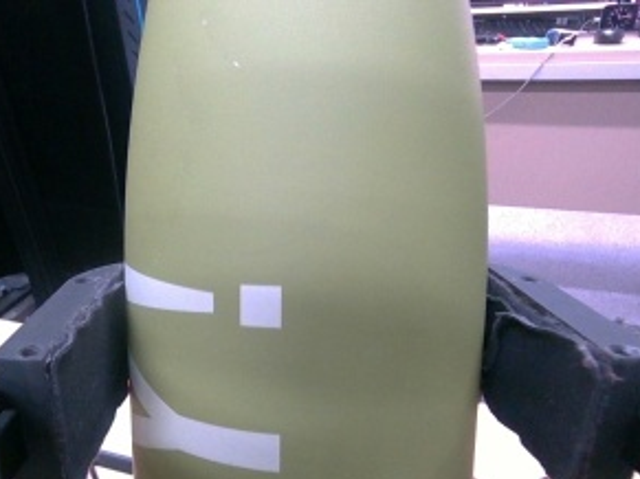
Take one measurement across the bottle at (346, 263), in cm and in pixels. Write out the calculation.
Actual size ≈ 5.8 cm
Opposite edges: (128, 263), (484, 263)
Apparent size = 484 - 128 = 356 px
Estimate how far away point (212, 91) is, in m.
0.07
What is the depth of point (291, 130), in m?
0.06
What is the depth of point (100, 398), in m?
0.08
